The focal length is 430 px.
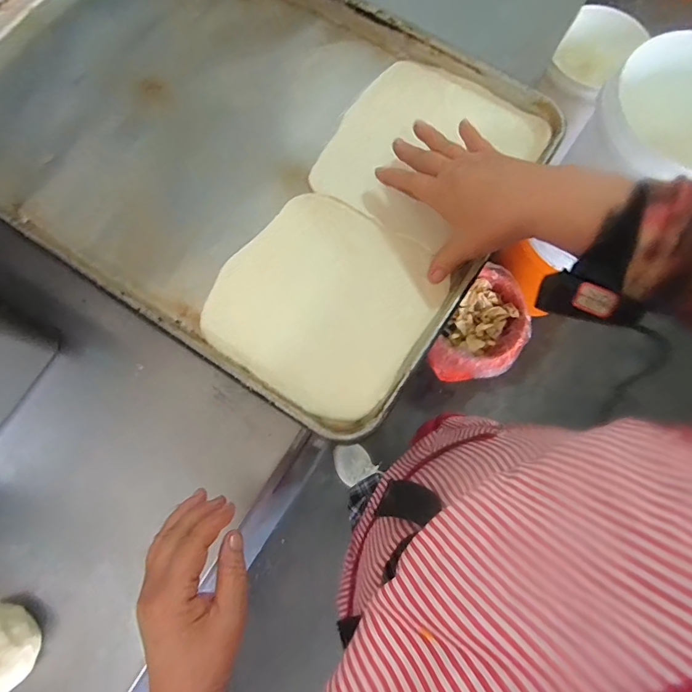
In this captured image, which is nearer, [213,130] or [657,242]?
[657,242]

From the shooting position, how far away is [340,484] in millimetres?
1260

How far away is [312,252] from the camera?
0.409 meters

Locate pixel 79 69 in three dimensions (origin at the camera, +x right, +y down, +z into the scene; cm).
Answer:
(-29.2, -30.2, 46.6)

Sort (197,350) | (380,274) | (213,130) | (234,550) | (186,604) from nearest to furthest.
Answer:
(186,604) < (234,550) < (197,350) < (380,274) < (213,130)

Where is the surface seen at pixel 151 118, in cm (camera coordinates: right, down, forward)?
(-21.0, -24.6, 46.1)

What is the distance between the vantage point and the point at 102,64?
0.467m

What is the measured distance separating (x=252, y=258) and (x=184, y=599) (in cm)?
28.0

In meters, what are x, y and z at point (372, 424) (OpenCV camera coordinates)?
(0.022, 0.064, 0.347)

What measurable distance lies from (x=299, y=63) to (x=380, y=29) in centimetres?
9.5

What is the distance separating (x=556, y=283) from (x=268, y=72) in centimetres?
38.3

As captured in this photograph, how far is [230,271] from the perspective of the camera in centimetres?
40.4

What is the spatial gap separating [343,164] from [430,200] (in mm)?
120

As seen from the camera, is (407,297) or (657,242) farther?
(407,297)

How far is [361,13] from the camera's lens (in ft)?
1.521

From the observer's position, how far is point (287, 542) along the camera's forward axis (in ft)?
3.982

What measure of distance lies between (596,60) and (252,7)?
1.302 meters

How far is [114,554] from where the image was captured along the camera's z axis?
1.602 feet

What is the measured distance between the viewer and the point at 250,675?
42.06 inches

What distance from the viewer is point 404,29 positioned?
0.452 m

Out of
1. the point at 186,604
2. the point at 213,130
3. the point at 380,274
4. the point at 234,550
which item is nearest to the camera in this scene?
the point at 186,604

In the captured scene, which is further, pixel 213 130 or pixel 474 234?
pixel 213 130

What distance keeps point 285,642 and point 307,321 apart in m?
1.112
